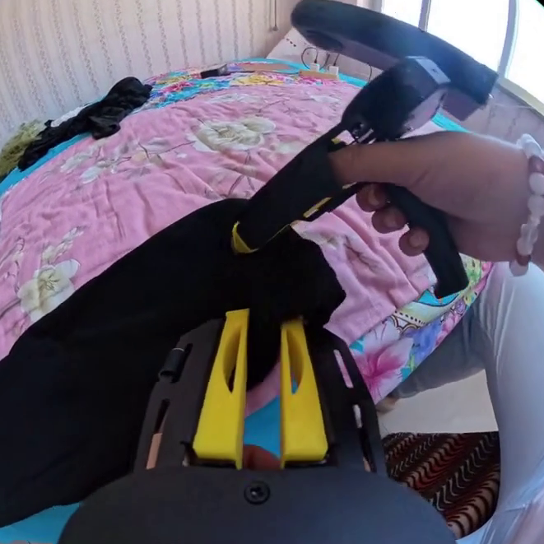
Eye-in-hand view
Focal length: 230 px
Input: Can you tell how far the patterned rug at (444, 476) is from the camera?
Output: roughly 22.9 centimetres
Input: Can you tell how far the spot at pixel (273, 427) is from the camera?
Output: roughly 18.7 centimetres
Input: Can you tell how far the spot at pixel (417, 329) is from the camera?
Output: roughly 25.7 centimetres
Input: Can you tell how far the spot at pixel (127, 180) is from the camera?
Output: roughly 37.2 centimetres
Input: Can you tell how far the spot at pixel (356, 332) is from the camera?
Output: roughly 21.8 centimetres
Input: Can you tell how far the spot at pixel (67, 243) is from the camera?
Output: roughly 26.6 centimetres
